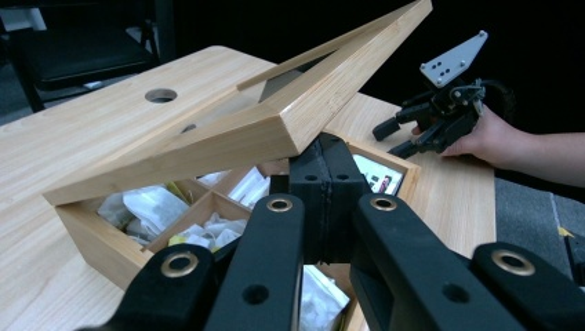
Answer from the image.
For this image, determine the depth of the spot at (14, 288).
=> 23.8 cm
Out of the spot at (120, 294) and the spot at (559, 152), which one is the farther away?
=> the spot at (559, 152)
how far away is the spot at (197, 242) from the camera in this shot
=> 22.0 cm
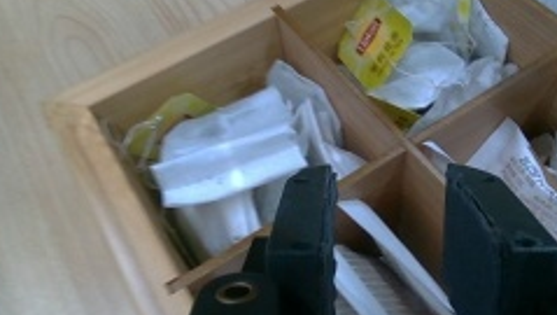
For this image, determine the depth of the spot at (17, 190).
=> 24.3 cm
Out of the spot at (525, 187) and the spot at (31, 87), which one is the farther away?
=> the spot at (31, 87)
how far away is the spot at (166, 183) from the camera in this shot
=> 14.2 cm
